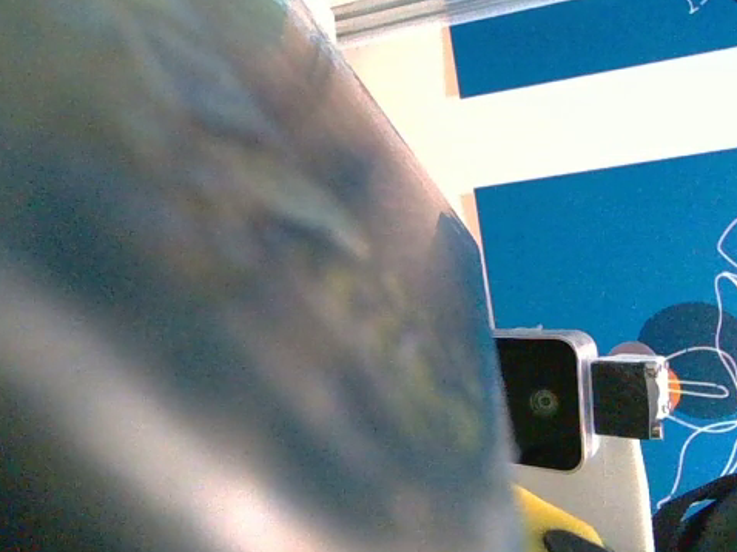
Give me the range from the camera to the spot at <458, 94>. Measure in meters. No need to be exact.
About 0.69 m
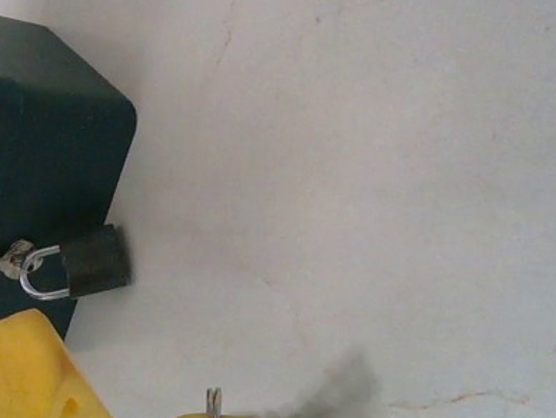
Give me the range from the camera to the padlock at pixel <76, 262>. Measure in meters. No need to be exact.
About 0.26 m
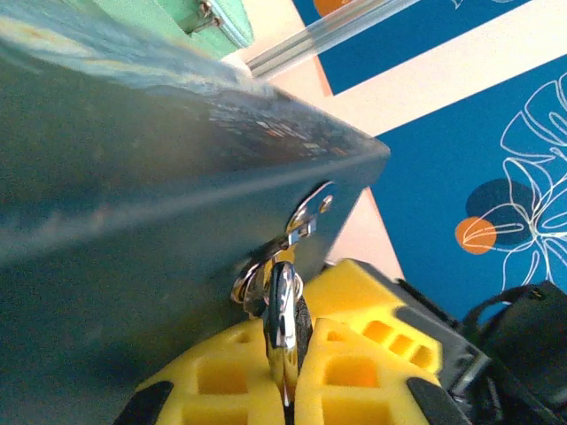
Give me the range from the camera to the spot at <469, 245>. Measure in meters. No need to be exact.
About 0.57 m
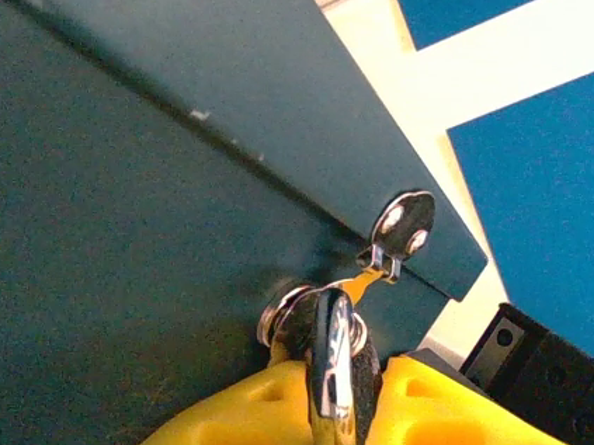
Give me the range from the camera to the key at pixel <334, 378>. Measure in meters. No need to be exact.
About 0.07 m
